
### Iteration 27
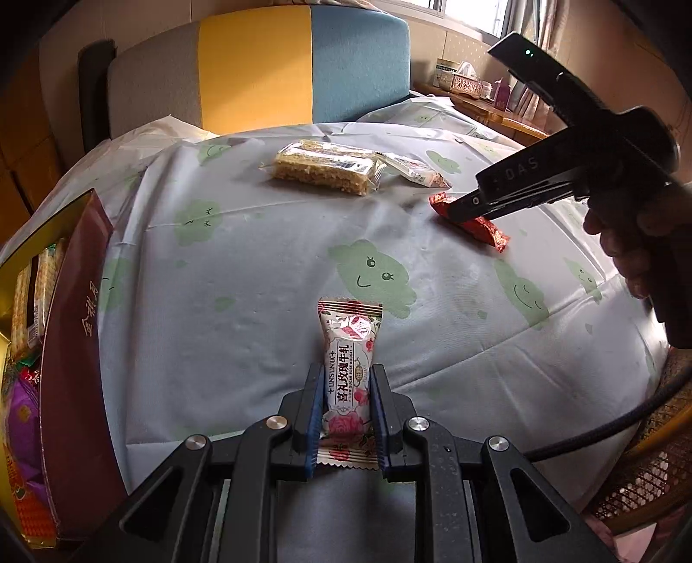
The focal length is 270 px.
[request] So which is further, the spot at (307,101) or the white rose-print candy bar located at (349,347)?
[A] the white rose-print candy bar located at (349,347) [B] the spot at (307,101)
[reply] [B] the spot at (307,101)

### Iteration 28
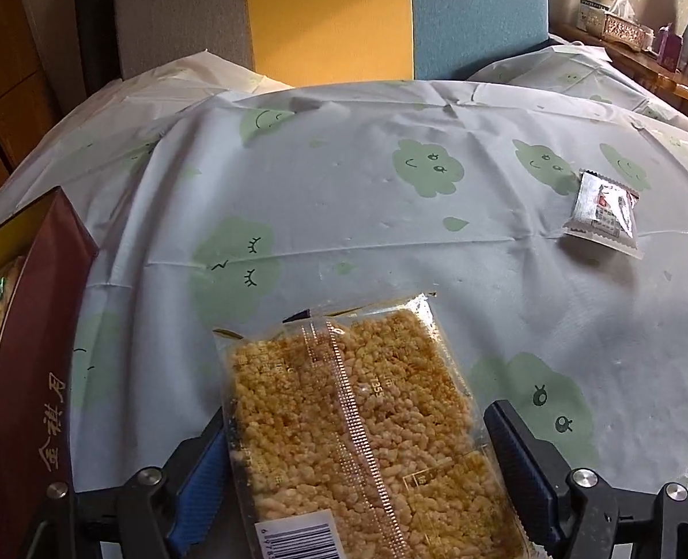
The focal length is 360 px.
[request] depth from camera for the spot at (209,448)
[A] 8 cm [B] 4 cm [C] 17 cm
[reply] [A] 8 cm
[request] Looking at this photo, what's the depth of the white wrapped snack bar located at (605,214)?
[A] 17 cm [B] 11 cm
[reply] [A] 17 cm
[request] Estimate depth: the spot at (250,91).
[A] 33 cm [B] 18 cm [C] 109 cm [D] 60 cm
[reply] [D] 60 cm
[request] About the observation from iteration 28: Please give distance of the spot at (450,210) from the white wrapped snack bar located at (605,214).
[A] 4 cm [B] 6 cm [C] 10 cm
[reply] [C] 10 cm
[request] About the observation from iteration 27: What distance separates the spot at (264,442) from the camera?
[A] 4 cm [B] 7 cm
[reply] [B] 7 cm
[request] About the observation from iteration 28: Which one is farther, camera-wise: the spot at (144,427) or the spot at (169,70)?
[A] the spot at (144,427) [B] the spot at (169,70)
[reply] [B] the spot at (169,70)
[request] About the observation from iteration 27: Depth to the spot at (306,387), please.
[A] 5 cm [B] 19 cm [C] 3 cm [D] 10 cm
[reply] [D] 10 cm
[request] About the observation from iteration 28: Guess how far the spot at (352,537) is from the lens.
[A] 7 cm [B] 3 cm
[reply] [A] 7 cm
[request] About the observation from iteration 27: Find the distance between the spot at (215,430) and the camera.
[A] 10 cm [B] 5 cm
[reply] [A] 10 cm
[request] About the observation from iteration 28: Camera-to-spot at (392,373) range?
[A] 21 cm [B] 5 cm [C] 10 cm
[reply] [C] 10 cm
